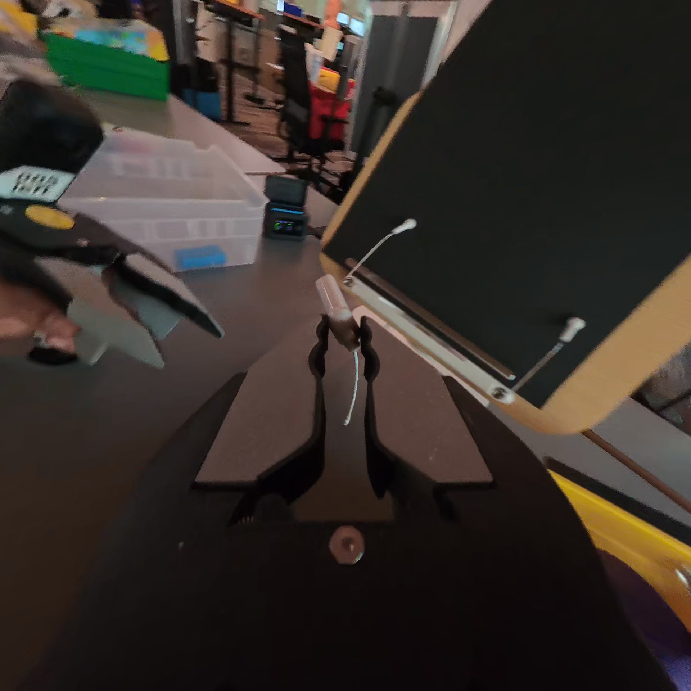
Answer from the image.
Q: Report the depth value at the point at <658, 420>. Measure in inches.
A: 18.1 in
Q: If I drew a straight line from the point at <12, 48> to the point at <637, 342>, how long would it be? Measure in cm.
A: 169.7 cm
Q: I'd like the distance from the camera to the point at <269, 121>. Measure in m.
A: 4.316 m
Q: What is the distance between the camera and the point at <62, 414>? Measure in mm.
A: 239 mm
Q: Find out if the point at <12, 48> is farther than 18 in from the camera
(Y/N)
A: Y
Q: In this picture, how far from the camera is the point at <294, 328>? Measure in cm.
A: 38.6 cm
